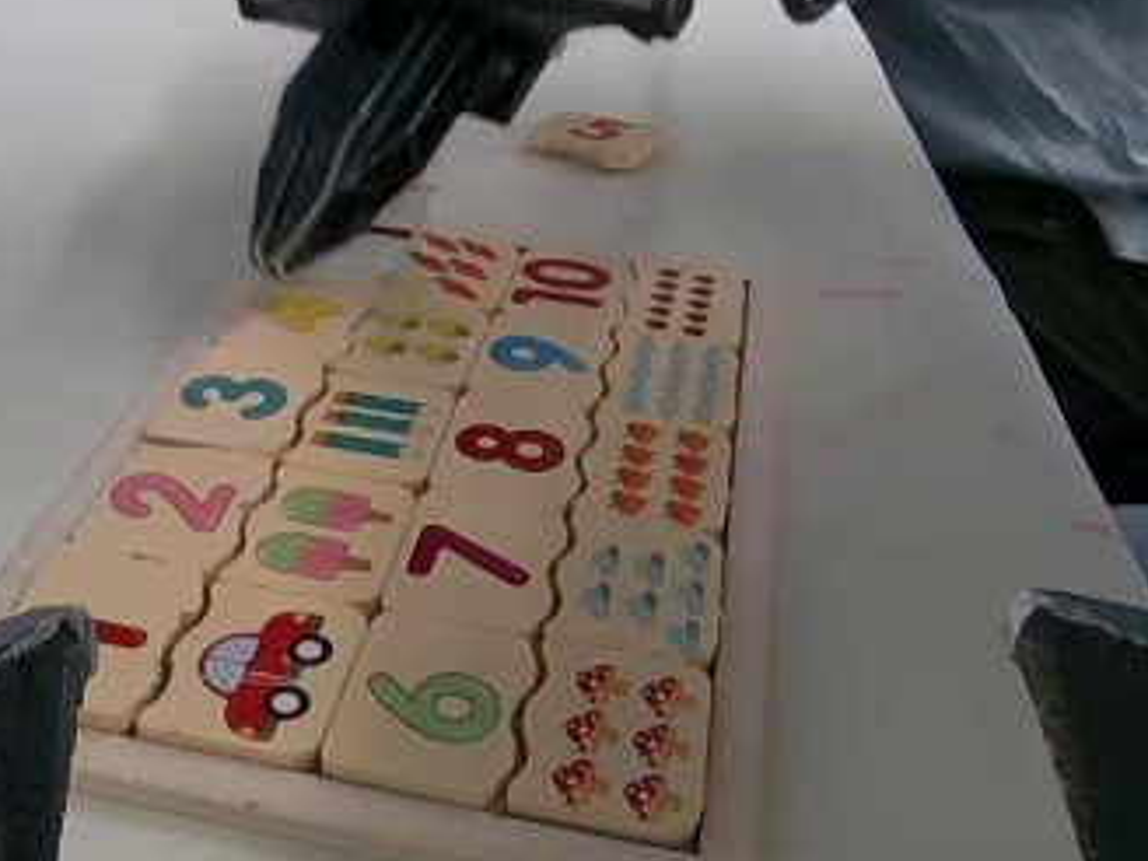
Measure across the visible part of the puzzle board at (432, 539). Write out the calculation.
Actual size ≈ 12.8 cm
Endpoints: (84, 466), (766, 610)
Size in pixels = √((766 - 84)² + (610 - 466)²) = 697 px
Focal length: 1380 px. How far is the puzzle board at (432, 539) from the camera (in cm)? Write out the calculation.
Distance = focal length · actual size / size in pixels = 1380 · 12.8 / 697 = 25.3 cm
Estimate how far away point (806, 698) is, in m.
0.223
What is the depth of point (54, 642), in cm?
9.1
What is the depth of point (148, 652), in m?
0.218
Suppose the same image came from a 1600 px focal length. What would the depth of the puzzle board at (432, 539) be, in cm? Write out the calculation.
Distance = focal length · actual size / size in pixels = 1600 · 12.8 / 697 = 29.4 cm
